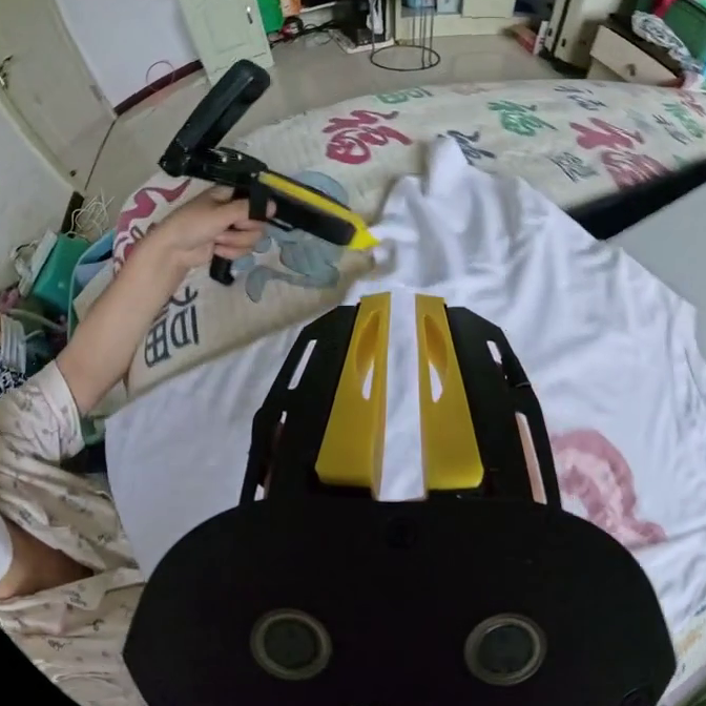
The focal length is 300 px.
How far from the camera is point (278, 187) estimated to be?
23.2 centimetres

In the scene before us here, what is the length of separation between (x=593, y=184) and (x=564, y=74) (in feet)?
7.868

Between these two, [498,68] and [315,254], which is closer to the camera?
[315,254]

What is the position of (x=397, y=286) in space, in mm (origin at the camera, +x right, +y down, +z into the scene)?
(49, -74, 323)

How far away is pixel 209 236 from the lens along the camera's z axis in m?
0.257

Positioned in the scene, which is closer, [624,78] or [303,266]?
[303,266]

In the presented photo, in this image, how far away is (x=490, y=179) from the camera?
13.96 inches

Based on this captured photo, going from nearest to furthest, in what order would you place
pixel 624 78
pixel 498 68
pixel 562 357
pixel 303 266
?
pixel 562 357 < pixel 303 266 < pixel 624 78 < pixel 498 68

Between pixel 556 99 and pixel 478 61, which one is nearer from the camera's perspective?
pixel 556 99

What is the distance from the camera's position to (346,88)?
136.3 centimetres

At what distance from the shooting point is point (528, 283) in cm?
29.0

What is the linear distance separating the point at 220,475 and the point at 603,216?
61.4cm

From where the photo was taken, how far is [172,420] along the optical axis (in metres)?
0.325

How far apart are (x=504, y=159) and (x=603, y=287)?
0.265m

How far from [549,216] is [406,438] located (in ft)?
1.086

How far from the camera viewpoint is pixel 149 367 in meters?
0.361

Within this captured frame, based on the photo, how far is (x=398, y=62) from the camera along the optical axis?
4.574 ft

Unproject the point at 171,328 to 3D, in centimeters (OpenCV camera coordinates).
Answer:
(-24.8, -2.5, 37.0)

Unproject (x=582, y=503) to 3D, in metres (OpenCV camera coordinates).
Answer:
(0.228, 0.170, 0.232)

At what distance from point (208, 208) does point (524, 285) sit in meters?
0.343

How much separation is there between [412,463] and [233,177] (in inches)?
12.27

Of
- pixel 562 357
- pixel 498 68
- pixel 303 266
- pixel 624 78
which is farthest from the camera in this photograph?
pixel 498 68

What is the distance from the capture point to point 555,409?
0.841 feet
